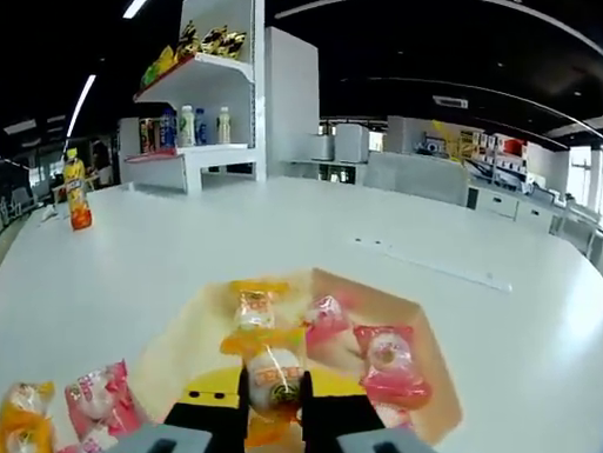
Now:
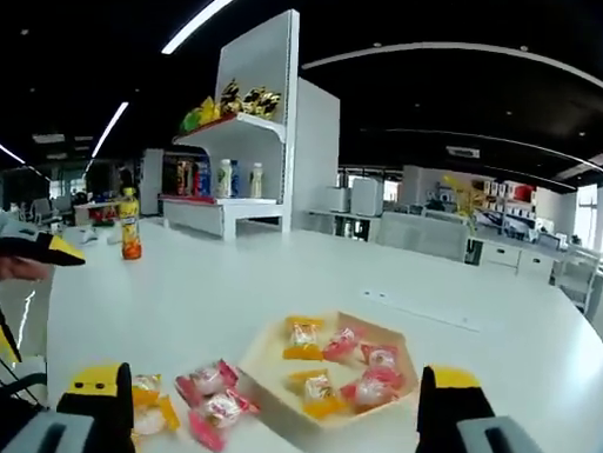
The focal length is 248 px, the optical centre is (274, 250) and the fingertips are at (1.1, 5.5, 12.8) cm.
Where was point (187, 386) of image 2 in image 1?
[70, 404]
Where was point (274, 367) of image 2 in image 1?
[205, 370]
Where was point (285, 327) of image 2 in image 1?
[226, 299]
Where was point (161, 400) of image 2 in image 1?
[44, 424]
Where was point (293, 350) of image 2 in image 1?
[235, 339]
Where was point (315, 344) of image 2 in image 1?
[272, 327]
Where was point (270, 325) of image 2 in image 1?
[204, 297]
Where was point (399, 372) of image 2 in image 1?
[420, 377]
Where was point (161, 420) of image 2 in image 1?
out of view
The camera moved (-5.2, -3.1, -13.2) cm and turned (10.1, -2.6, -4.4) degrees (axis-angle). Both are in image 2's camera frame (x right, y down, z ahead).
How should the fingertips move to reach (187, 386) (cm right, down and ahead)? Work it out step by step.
Same point in image 1: (70, 404)
Lens distortion: too large to triangulate
Estimated depth ≈ 22.0 cm
Right of the camera ≈ -9.1 cm
Down from the camera ≈ 14.2 cm
Offset = (right, down, depth) − fingertips = (-9.1, 14.2, 22.0) − (1.1, 5.5, 12.8) = (-10.2, 8.7, 9.2) cm
Between the fingers? no
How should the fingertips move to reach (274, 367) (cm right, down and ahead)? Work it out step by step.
Same point in image 1: (205, 370)
Lens distortion: too large to triangulate
Estimated depth ≈ 27.6 cm
Right of the camera ≈ 0.1 cm
Down from the camera ≈ 14.1 cm
Offset = (right, down, depth) − fingertips = (0.1, 14.1, 27.6) − (1.1, 5.5, 12.8) = (-1.0, 8.6, 14.8) cm
Between the fingers? no
